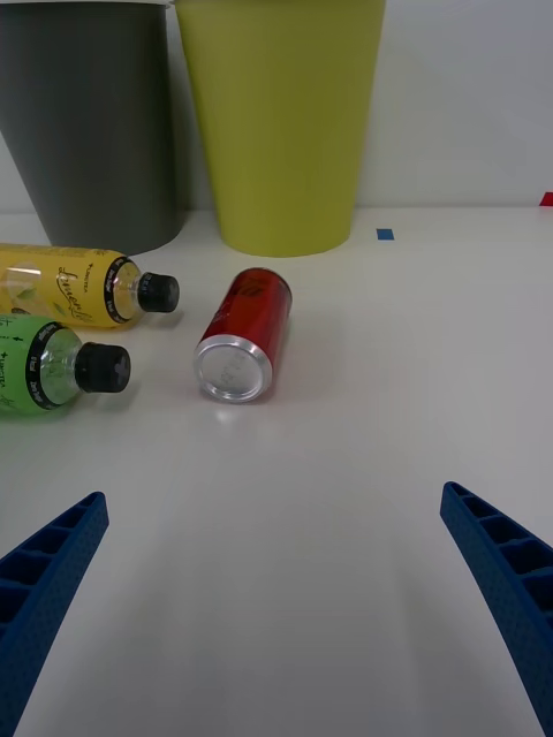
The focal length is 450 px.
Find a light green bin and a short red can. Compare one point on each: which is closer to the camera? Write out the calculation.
Light green bin: pixel (281, 121), depth ≈ 40.8 cm
Short red can: pixel (244, 334), depth ≈ 27.6 cm
Compare the depths: 27.6 < 40.8
Closer: short red can
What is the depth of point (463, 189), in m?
0.609
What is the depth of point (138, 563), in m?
0.212
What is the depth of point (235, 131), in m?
0.421
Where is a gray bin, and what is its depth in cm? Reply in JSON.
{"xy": [92, 121], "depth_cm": 42.4}
